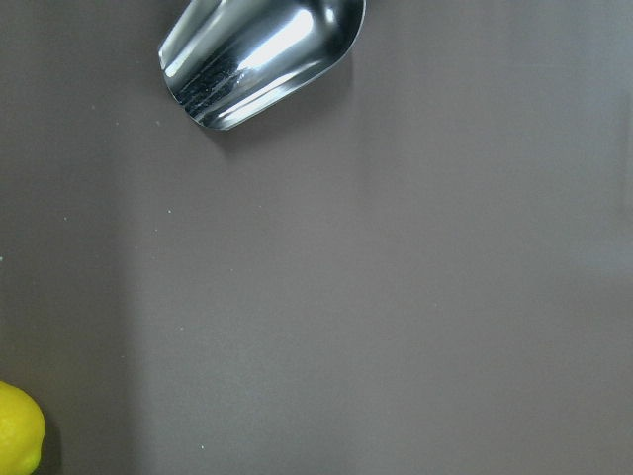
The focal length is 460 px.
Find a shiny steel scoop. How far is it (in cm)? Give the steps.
Location: (233, 56)
Edge pixels: (161, 64), (333, 64)
Span in the image = 333 - 161 = 172 px
Real span: about 11.6 cm
Distance = focal length * real span / span in the image = 460 * 11.6 / 172 = 31.0 cm
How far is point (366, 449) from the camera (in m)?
0.372
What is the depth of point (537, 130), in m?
0.372
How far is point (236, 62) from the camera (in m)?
0.309
